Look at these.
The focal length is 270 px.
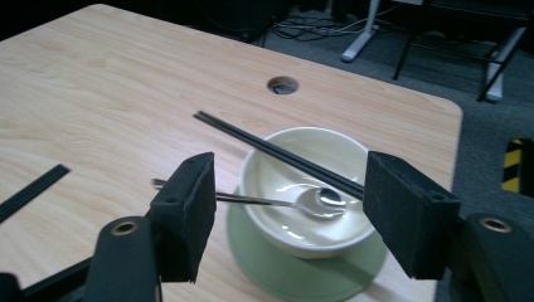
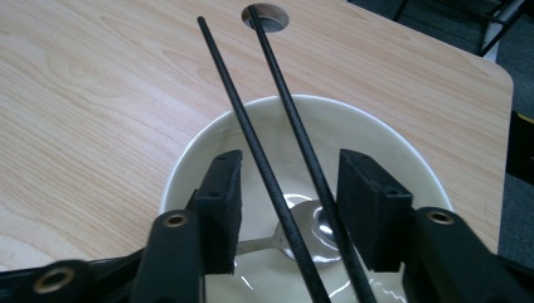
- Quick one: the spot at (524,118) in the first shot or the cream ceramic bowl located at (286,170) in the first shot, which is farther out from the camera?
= spot at (524,118) in the first shot
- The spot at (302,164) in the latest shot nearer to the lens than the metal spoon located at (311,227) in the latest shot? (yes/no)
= no
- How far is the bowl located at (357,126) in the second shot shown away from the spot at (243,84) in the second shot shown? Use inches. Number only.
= 4.8
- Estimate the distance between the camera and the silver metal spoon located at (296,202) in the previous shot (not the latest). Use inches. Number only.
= 10.1
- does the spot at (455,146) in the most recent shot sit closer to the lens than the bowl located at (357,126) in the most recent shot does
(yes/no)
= no
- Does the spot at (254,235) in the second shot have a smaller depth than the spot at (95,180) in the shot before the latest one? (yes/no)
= yes
